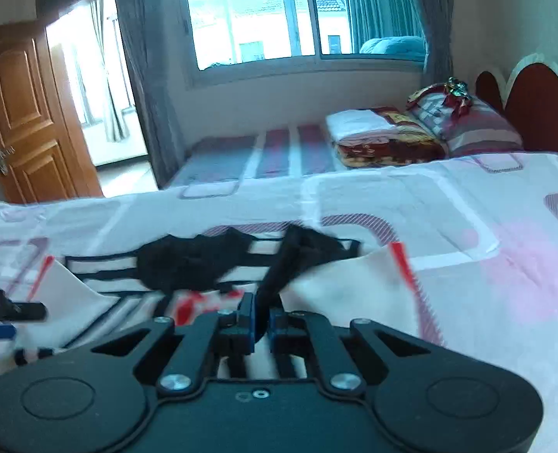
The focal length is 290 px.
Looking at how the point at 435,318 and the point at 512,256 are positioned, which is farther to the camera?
the point at 512,256

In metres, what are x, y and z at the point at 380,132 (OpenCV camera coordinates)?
(0.454, -0.418, 1.188)

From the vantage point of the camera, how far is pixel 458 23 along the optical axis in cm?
131.7

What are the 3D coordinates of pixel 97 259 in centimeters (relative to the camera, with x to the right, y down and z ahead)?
(-25.9, 4.6, 35.3)

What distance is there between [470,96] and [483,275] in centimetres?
150.5

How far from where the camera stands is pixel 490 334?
20.2cm

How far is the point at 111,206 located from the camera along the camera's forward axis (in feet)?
1.632

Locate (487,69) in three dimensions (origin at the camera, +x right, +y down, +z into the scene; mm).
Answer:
(1497, -1127, 1436)

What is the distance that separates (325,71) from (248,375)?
1.864 metres

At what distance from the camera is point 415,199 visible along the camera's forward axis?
40.8cm

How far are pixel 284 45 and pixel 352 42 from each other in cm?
117.1

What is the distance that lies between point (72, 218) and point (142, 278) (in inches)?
12.42

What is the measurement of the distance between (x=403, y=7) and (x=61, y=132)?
343.5cm

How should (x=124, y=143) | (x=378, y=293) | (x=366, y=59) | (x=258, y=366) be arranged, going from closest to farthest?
(x=258, y=366), (x=378, y=293), (x=366, y=59), (x=124, y=143)

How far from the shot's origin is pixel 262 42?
174.9 cm

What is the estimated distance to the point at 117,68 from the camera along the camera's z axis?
2808 mm

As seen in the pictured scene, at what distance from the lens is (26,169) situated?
140.2 centimetres

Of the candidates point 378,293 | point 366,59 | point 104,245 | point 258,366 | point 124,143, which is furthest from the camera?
point 124,143

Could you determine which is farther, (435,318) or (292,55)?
(292,55)

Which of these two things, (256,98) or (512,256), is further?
(256,98)

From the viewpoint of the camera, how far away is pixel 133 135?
318.9 cm

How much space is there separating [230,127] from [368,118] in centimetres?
91.2

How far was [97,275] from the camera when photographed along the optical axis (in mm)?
324
